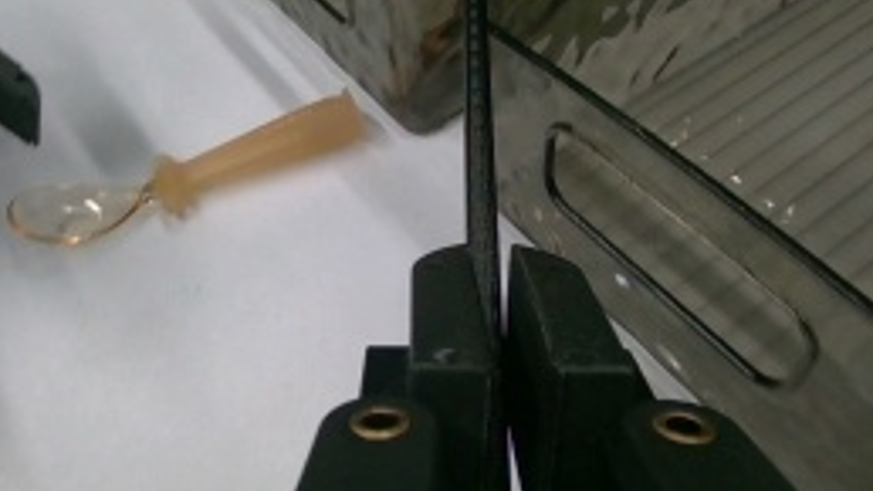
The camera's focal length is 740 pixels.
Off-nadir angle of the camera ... 37 degrees
